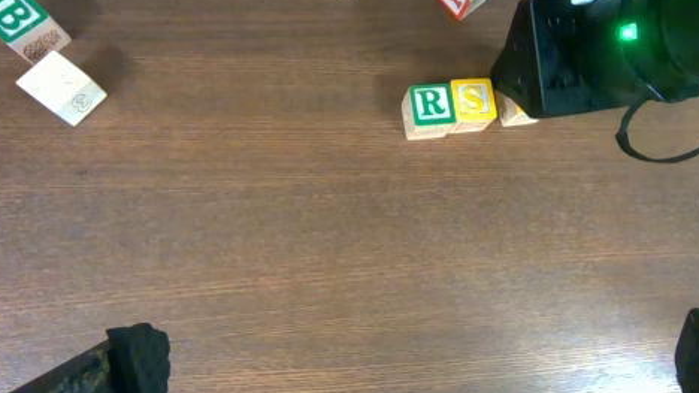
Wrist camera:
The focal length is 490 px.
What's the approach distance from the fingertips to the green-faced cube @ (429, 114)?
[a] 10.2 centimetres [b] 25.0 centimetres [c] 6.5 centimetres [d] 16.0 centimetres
[b] 25.0 centimetres

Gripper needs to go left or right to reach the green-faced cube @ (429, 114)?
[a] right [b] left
[a] right

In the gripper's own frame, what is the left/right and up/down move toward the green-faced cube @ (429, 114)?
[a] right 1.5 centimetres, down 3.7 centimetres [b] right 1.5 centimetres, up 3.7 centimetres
[a] right 1.5 centimetres, down 3.7 centimetres

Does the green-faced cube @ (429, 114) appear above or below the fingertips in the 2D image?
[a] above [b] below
[a] above

